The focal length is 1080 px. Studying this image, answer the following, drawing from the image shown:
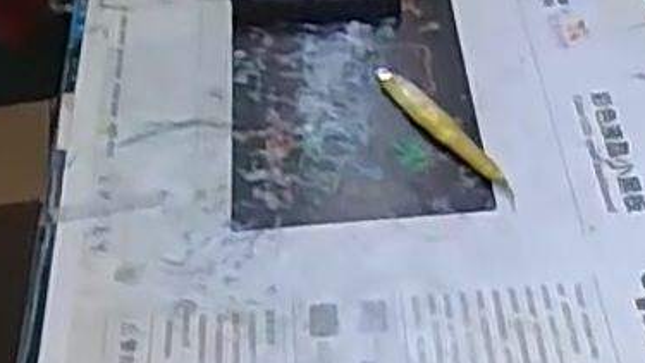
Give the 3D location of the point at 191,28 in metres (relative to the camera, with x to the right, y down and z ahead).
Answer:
(-0.087, -0.102, 0.720)

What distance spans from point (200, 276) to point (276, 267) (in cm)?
4.1

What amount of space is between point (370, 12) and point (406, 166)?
128 millimetres

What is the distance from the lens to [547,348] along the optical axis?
537 millimetres

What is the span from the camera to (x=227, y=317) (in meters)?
0.557

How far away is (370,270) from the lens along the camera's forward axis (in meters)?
0.570

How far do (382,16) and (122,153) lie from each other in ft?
0.626

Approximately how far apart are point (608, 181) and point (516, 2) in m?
0.168

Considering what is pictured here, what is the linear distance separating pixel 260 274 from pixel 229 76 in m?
0.154

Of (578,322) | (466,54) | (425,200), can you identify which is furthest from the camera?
(466,54)

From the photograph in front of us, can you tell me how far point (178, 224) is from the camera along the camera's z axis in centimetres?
60.4

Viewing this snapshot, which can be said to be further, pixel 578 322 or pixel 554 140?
pixel 554 140

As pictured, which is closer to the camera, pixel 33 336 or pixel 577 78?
pixel 33 336

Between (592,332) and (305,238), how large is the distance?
0.160m

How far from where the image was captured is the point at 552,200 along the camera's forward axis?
1.945 ft

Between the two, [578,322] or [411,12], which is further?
[411,12]

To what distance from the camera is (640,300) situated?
1.791ft

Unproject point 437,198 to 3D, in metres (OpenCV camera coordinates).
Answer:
(0.064, 0.010, 0.602)

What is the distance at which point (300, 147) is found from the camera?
2.093ft

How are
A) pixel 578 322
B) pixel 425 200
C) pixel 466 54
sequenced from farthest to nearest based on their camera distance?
pixel 466 54
pixel 425 200
pixel 578 322

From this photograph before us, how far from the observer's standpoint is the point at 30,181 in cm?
128.9

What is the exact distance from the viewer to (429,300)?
21.98 inches

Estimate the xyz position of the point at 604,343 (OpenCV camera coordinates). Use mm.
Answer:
(139, 80, 532)
